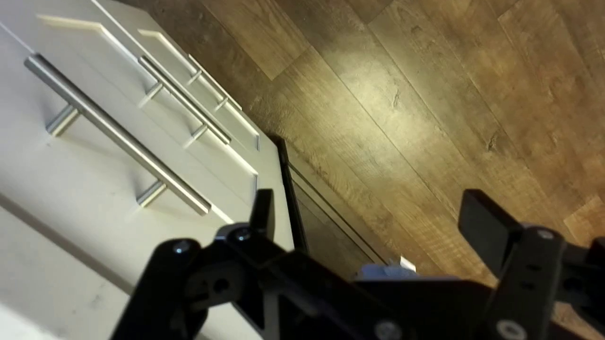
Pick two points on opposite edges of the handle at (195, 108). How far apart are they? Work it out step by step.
Real span: about 15.4 cm
Edges: (140, 57), (230, 141)
Span in pixels = sqrt((230 - 140)^2 + (141 - 57)^2) = 123 px
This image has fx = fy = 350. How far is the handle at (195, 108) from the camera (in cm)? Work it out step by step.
Depth = focal length * real span / span in pixels = 350 * 15.4 / 123 = 43.8 cm
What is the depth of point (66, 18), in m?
0.414
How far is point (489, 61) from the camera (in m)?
1.056
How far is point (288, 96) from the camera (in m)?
1.027
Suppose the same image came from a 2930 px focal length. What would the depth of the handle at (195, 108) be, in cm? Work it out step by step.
Depth = focal length * real span / span in pixels = 2930 * 15.4 / 123 = 366.8 cm
